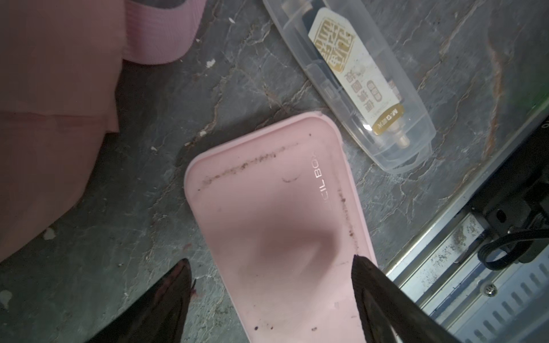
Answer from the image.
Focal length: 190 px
Seen from the gripper's frame, the fingertips reach the pencil case at (268, 208) by moving 3 mm to the left, 18 mm up and 26 mm forward.
